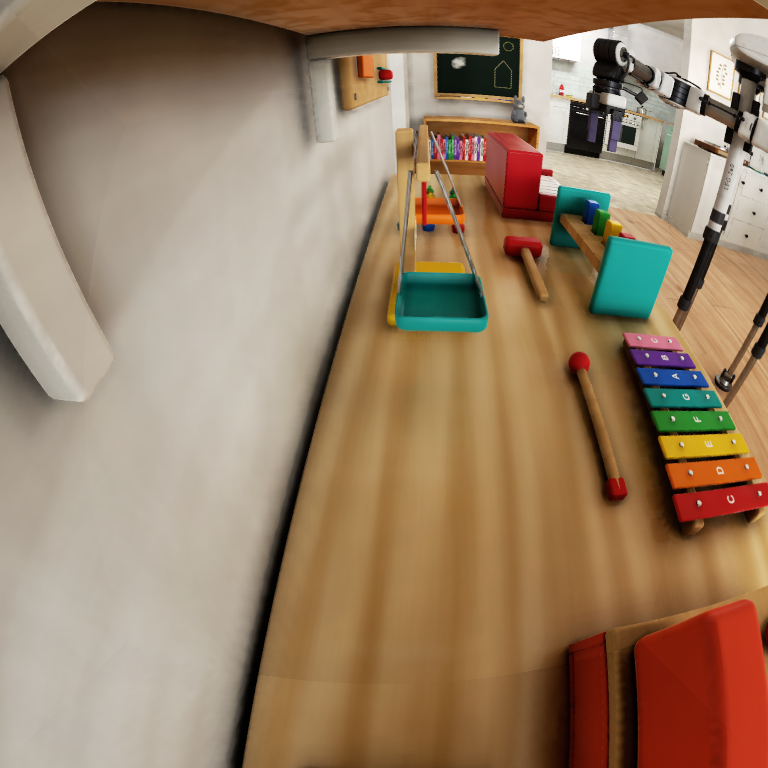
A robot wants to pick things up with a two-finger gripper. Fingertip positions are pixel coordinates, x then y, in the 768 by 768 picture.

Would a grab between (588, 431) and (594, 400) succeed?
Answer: No

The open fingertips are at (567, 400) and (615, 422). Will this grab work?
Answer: Yes

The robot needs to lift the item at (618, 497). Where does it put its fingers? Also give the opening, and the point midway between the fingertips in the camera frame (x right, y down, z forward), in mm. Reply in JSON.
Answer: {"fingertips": [[580, 423], [608, 422]], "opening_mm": 34, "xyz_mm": [222, 41, 359]}

